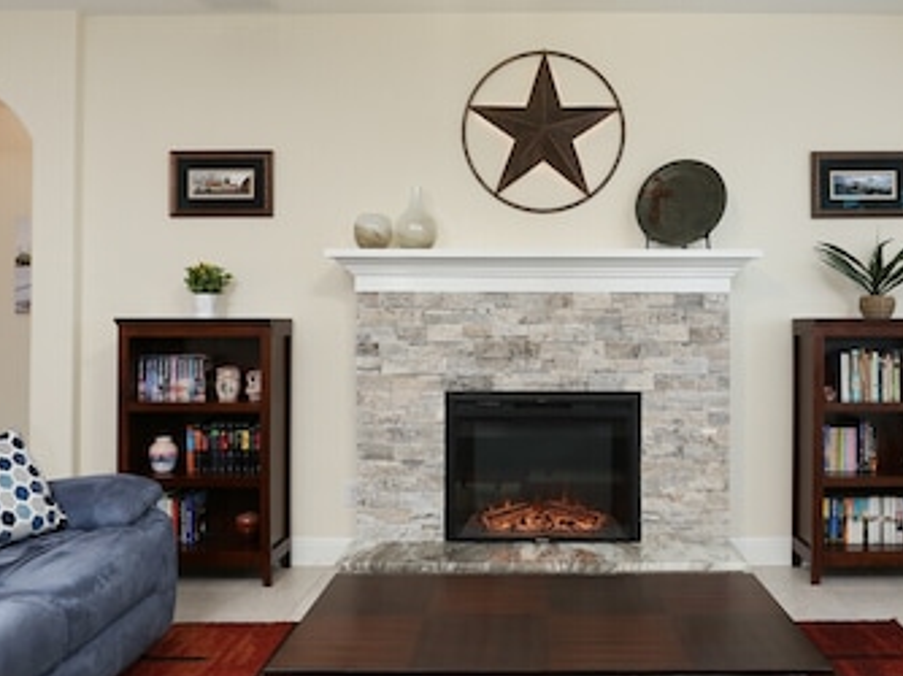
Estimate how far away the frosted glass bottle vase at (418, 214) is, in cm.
429.5
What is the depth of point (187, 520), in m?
4.27
